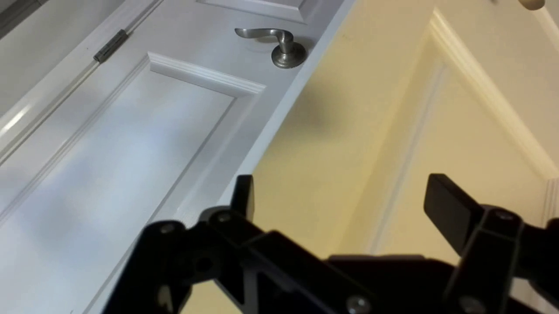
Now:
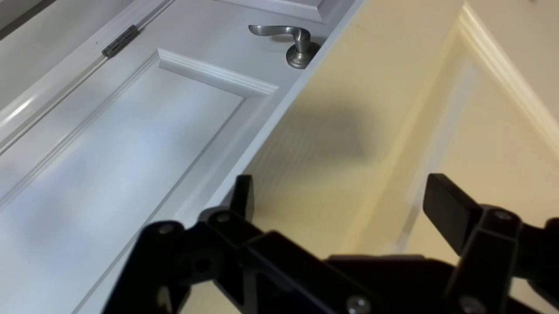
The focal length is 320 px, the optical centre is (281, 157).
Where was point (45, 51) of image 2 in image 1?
[36, 58]
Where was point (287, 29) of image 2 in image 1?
[271, 31]
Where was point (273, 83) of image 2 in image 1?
[260, 83]
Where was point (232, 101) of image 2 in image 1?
[223, 102]
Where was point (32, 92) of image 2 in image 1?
[28, 99]
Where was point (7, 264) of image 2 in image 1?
[23, 263]
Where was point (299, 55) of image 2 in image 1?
[284, 55]
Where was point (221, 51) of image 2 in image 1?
[209, 53]
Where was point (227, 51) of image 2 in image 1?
[215, 53]
